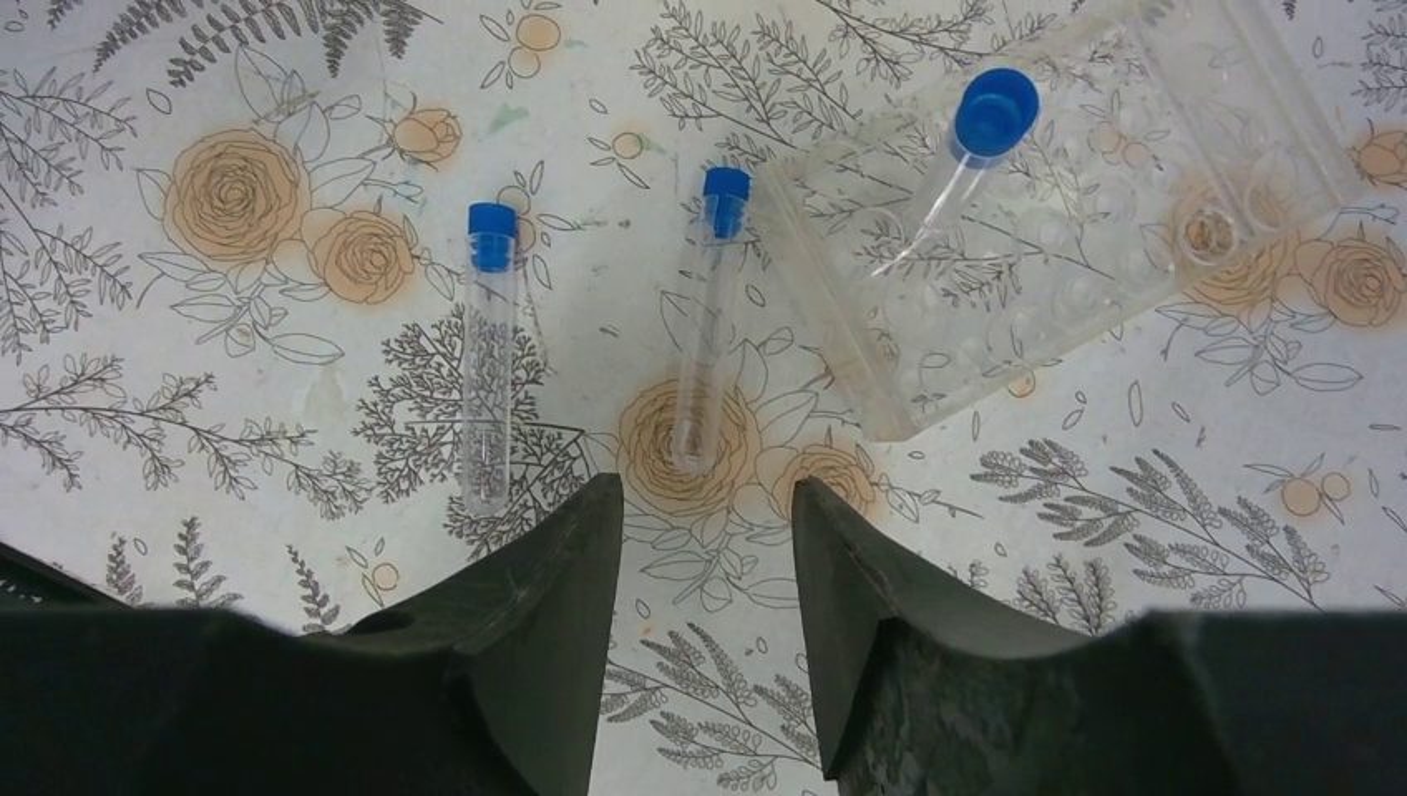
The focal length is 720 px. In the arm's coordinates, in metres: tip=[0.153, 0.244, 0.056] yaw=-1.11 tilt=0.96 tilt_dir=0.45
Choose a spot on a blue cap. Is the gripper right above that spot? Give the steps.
Blue cap: at (999, 108)
Where the gripper would land: (706, 486)
Error right in the image ~ 0.049 m
Error up in the image ~ 0.066 m
Image right, in the arm's axes = (cos(yaw), sin(yaw)) = (cos(-1.11), sin(-1.11)) = (0.445, -0.896)
Image up, in the arm's axes = (-sin(yaw), cos(yaw)) = (0.896, 0.445)
Move = error right * image right + error up * image up = 0.049 * (0.445, -0.896) + 0.066 * (0.896, 0.445) = (0.081, -0.015) m
Goal = tip + move = (0.153, 0.244) + (0.081, -0.015) = (0.234, 0.229) m
Distance to move = sqrt(0.081**2 + (-0.015)**2) = 0.082 m
Lined up (within 0.02 m)? 0.082 >= 0.02, so no
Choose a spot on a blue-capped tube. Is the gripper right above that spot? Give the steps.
Blue-capped tube: at (490, 305)
Where the gripper would land: (706, 486)
Error right in the image ~ -0.061 m
Error up in the image ~ 0.051 m
Image right, in the arm's axes = (cos(yaw), sin(yaw)) = (cos(-1.11), sin(-1.11)) = (0.445, -0.896)
Image up, in the arm's axes = (-sin(yaw), cos(yaw)) = (0.896, 0.445)
Move = error right * image right + error up * image up = -0.061 * (0.445, -0.896) + 0.051 * (0.896, 0.445) = (0.019, 0.077) m
Goal = tip + move = (0.153, 0.244) + (0.019, 0.077) = (0.172, 0.321) m
Distance to move = sqrt(0.019**2 + 0.077**2) = 0.079 m
Lined up (within 0.02 m)? 0.079 >= 0.02, so no
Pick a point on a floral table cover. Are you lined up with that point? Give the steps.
Floral table cover: at (256, 145)
Where the gripper would land: (706, 486)
Error right in the image ~ -0.130 m
Error up in the image ~ 0.099 m
Image right, in the arm's axes = (cos(yaw), sin(yaw)) = (cos(-1.11), sin(-1.11)) = (0.445, -0.896)
Image up, in the arm's axes = (-sin(yaw), cos(yaw)) = (0.896, 0.445)
Move = error right * image right + error up * image up = -0.130 * (0.445, -0.896) + 0.099 * (0.896, 0.445) = (0.031, 0.161) m
Goal = tip + move = (0.153, 0.244) + (0.031, 0.161) = (0.184, 0.405) m
Distance to move = sqrt(0.031**2 + 0.161**2) = 0.164 m
Lined up (within 0.02 m)? 0.164 >= 0.02, so no
